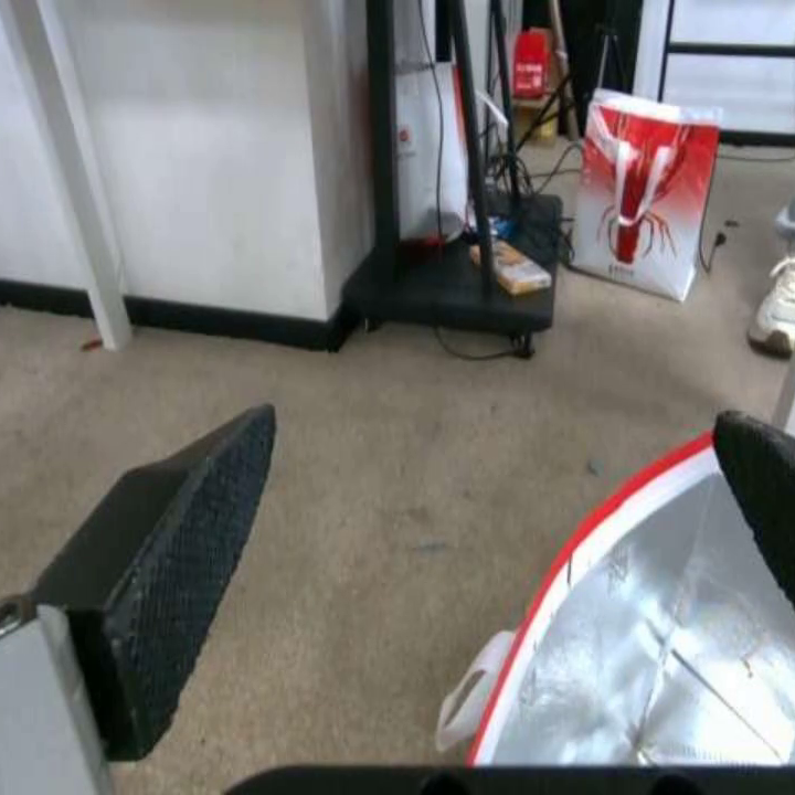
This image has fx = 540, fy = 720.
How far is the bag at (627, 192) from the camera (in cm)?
117.9
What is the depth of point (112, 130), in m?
0.962
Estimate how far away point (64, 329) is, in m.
1.101
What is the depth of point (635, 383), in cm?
97.7
